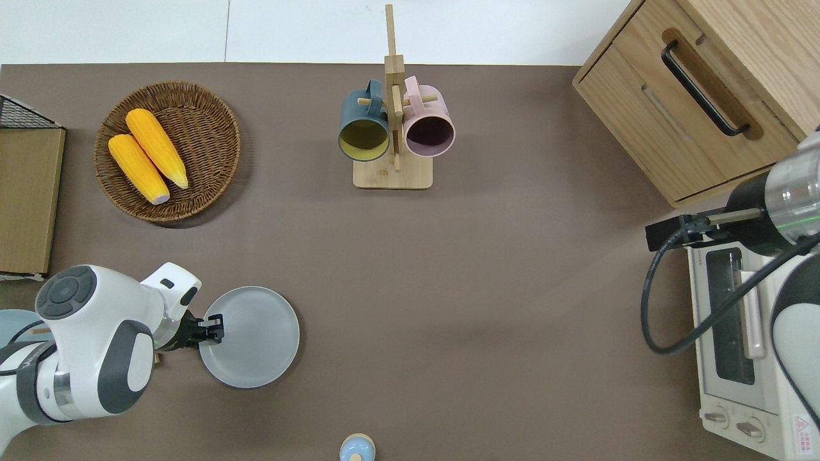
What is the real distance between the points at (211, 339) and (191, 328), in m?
0.087
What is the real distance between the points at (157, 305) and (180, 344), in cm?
11.3
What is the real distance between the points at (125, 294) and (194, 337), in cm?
21.9
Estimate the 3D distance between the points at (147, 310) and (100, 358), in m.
0.092
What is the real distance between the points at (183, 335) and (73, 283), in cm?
21.0
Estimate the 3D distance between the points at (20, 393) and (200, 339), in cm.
27.5
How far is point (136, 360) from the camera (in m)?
0.537
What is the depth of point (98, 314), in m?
0.511
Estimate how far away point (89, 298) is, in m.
0.502
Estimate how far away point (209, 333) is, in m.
0.795
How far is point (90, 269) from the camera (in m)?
0.525
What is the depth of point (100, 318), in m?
0.514
